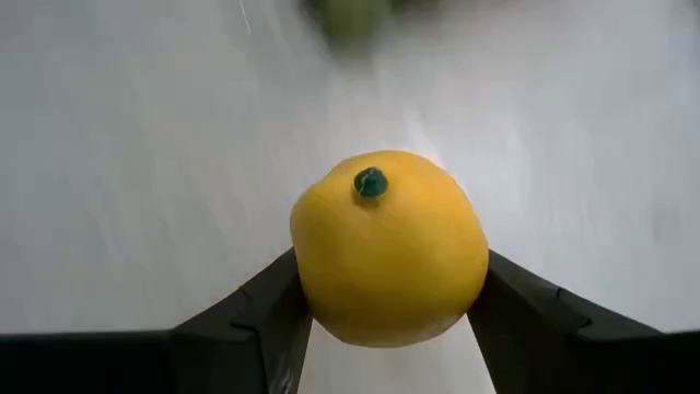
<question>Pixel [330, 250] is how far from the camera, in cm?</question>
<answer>Estimated at 7.8 cm.</answer>
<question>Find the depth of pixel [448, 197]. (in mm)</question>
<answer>84 mm or so.</answer>
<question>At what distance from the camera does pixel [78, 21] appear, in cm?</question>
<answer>It's 29.4 cm away.</answer>
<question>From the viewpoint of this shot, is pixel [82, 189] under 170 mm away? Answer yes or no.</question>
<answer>No</answer>
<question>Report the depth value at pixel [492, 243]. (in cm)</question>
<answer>24.9 cm, roughly.</answer>
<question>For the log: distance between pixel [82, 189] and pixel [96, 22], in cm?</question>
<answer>I get 14.2 cm.</answer>
